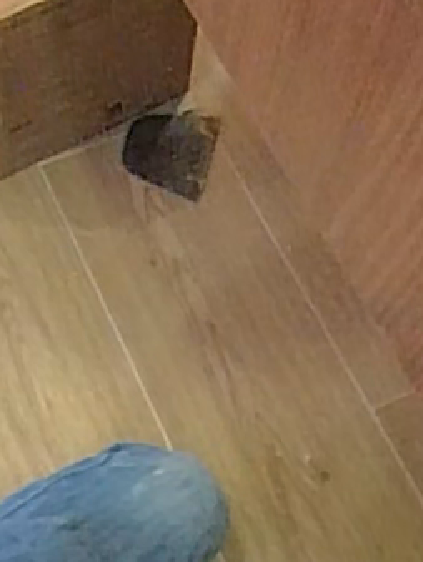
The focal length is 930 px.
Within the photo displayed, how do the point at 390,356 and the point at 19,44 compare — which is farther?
the point at 390,356

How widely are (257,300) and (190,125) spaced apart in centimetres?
22.0

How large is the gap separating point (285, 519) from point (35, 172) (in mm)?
451

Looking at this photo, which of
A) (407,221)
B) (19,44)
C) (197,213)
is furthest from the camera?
(197,213)

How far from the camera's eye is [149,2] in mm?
883

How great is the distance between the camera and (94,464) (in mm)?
778

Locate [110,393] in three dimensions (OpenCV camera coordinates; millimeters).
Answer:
(-101, 112, 921)

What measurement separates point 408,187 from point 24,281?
712 mm

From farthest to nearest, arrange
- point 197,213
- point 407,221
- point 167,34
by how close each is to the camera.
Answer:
point 197,213 > point 167,34 > point 407,221

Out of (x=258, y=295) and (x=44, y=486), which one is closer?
(x=44, y=486)

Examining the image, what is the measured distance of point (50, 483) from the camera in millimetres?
745

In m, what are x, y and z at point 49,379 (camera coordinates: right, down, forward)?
(-0.162, 0.099, 0.916)

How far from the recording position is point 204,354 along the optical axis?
37.71 inches

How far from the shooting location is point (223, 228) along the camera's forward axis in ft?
3.35

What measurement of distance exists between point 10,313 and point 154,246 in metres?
0.17

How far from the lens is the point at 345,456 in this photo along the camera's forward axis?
927 millimetres

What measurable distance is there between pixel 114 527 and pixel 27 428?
234mm

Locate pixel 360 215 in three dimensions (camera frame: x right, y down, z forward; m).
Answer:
(0.051, -0.023, 0.328)

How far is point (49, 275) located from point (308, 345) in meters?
0.28

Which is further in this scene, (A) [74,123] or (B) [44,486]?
(A) [74,123]

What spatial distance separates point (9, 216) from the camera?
0.99 m

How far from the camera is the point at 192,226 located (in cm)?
101.8

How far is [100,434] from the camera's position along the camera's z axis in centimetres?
90.2
